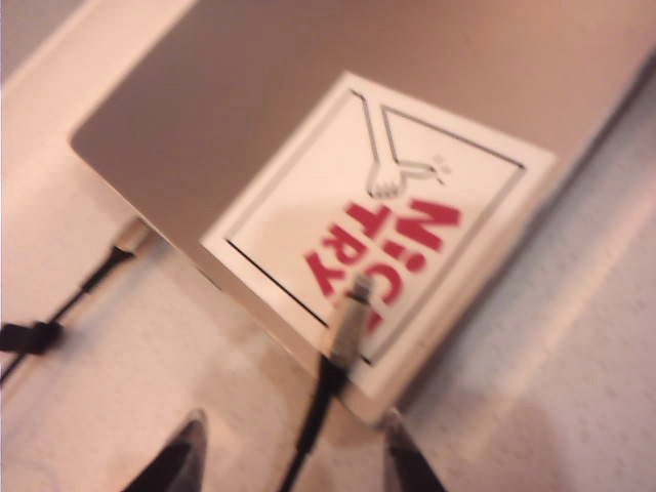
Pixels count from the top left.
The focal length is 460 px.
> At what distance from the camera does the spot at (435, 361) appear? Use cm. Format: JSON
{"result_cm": 14.7}
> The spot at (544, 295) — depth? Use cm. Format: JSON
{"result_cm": 14.4}
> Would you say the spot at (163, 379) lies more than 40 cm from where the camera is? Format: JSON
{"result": false}
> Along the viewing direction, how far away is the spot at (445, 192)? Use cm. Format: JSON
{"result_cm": 14.9}
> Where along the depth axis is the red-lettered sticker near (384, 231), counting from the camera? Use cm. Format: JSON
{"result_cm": 15.1}
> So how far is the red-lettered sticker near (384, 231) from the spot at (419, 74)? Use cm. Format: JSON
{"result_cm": 6.7}
